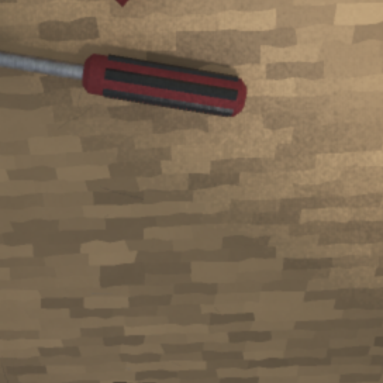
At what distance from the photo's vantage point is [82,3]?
206 mm

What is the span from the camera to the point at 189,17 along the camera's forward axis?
21.3cm

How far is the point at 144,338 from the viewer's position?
1.000 ft

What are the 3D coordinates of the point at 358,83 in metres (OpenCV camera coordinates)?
(0.079, -0.052, 0.234)

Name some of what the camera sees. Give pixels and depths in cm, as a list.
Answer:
- screwdriver (125, 79): 20.4 cm

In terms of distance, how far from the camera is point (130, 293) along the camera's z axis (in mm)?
286

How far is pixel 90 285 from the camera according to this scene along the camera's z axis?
28.2 cm

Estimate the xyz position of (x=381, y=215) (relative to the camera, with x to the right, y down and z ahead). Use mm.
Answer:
(103, 13, 271)

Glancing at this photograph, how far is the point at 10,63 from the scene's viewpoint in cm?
20.3

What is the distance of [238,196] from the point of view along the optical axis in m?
0.259

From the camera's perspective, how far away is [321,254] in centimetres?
28.1
